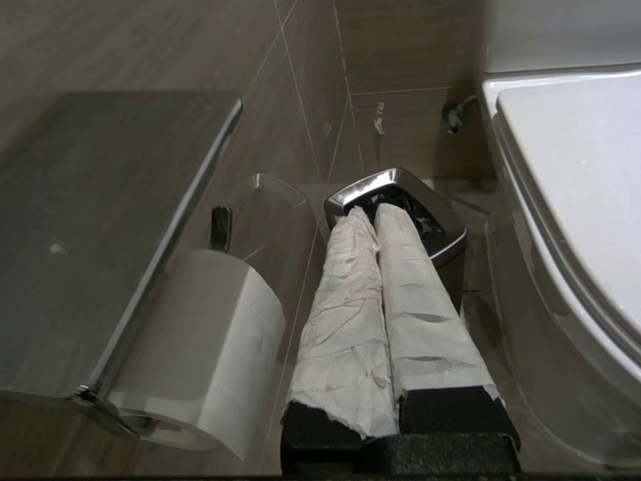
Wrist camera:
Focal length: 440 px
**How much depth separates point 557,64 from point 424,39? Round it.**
28 centimeters

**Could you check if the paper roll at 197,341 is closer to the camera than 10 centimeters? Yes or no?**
no

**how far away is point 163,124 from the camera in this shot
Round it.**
21 centimeters

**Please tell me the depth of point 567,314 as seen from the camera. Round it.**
43 centimeters

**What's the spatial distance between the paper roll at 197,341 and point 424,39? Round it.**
87 centimeters

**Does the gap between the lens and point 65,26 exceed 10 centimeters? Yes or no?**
yes

